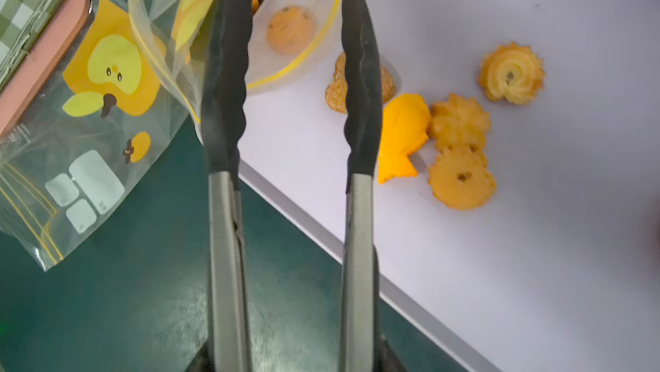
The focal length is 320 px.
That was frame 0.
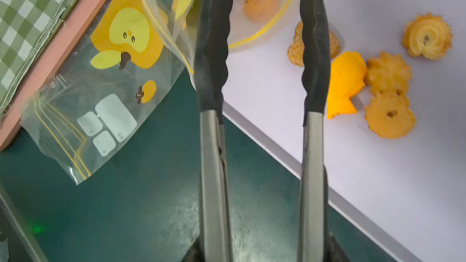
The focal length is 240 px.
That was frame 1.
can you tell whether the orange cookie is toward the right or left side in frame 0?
right

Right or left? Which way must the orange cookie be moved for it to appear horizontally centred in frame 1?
left

